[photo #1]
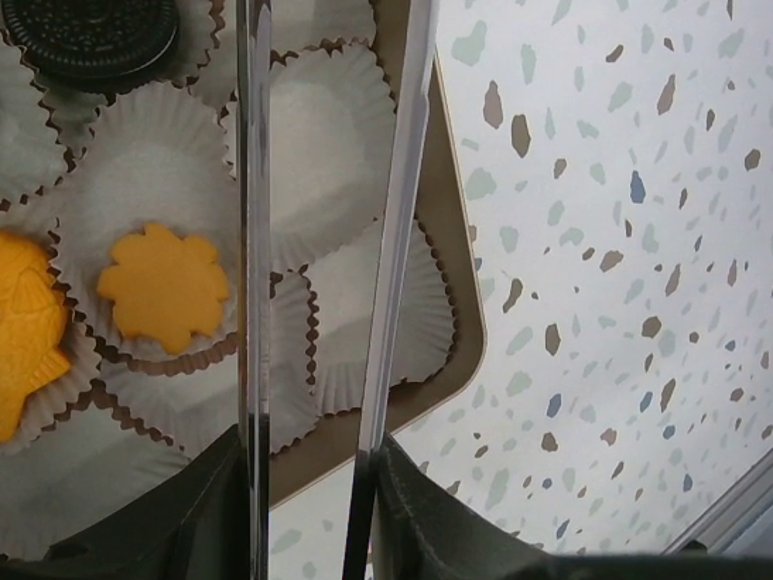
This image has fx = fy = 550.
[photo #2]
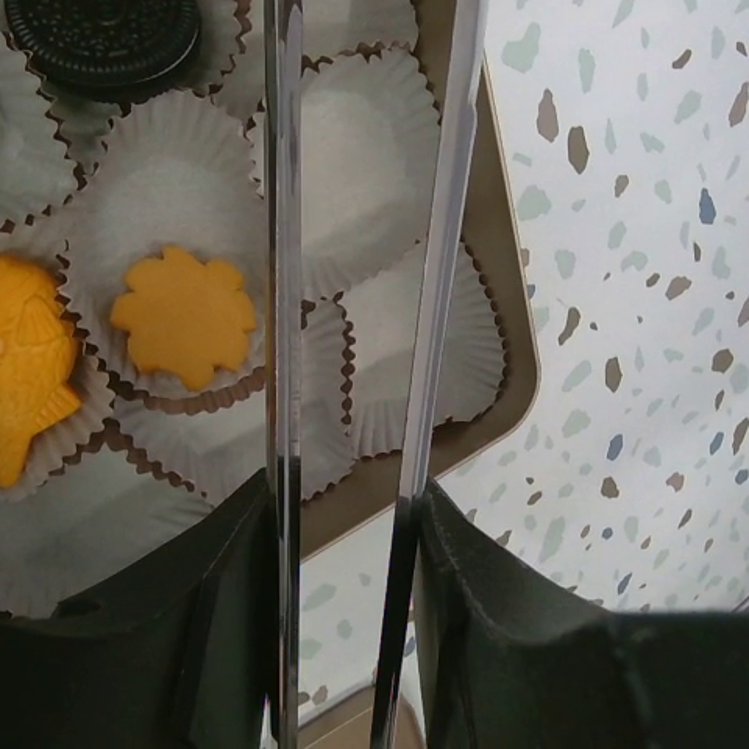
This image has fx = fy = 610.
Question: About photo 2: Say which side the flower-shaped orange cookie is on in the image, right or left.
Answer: left

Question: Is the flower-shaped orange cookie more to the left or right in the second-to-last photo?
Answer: left

